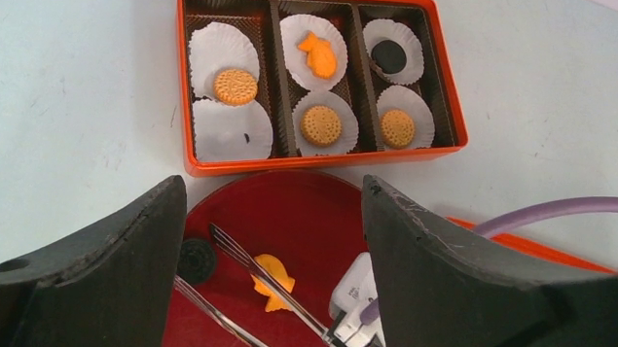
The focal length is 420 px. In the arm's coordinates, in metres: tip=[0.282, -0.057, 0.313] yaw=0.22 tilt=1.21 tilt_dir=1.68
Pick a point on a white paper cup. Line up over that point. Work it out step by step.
White paper cup: pixel (320, 97)
Spot straight below the gripper: (194, 238)
Offset right in the picture ≈ 0.135 m
Offset up in the picture ≈ 0.163 m
Picture right, in the arm's axes = (cos(yaw), sin(yaw)) = (cos(0.22), sin(0.22)) = (0.976, 0.218)
Picture up, in the arm's axes = (-sin(yaw), cos(yaw)) = (-0.218, 0.976)
Move = offset right × picture right + offset up × picture up = 0.135 × (0.976, 0.218) + 0.163 × (-0.218, 0.976) = (0.096, 0.189) m
New position = tip + move = (0.282, -0.057) + (0.096, 0.189) = (0.378, 0.132) m
Distance to move = √(0.096² + 0.189²) = 0.212 m
Lined up before the move (within 0.02 m)? 0.212 ≥ 0.02, so no
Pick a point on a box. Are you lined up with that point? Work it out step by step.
Box: pixel (186, 85)
Spot straight below the gripper: (194, 238)
Offset right in the picture ≈ -0.022 m
Offset up in the picture ≈ 0.144 m
Picture right, in the arm's axes = (cos(yaw), sin(yaw)) = (cos(0.22), sin(0.22)) = (0.976, 0.218)
Picture up, in the arm's axes = (-sin(yaw), cos(yaw)) = (-0.218, 0.976)
Move = offset right × picture right + offset up × picture up = -0.022 × (0.976, 0.218) + 0.144 × (-0.218, 0.976) = (-0.053, 0.136) m
New position = tip + move = (0.282, -0.057) + (-0.053, 0.136) = (0.229, 0.079) m
Distance to move = √((-0.053)² + 0.136²) = 0.146 m
Lined up (within 0.02 m)? 0.146 ≥ 0.02, so no
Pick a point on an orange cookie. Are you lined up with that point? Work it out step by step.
Orange cookie: pixel (273, 274)
Spot straight below the gripper: (194, 238)
Offset right in the picture ≈ 0.079 m
Offset up in the picture ≈ -0.035 m
Picture right, in the arm's axes = (cos(yaw), sin(yaw)) = (cos(0.22), sin(0.22)) = (0.976, 0.218)
Picture up, in the arm's axes = (-sin(yaw), cos(yaw)) = (-0.218, 0.976)
Move = offset right × picture right + offset up × picture up = 0.079 × (0.976, 0.218) + (-0.035) × (-0.218, 0.976) = (0.085, -0.017) m
New position = tip + move = (0.282, -0.057) + (0.085, -0.017) = (0.367, -0.074) m
Distance to move = √(0.085² + (-0.017)²) = 0.087 m
Lined up (within 0.02 m)? 0.087 ≥ 0.02, so no
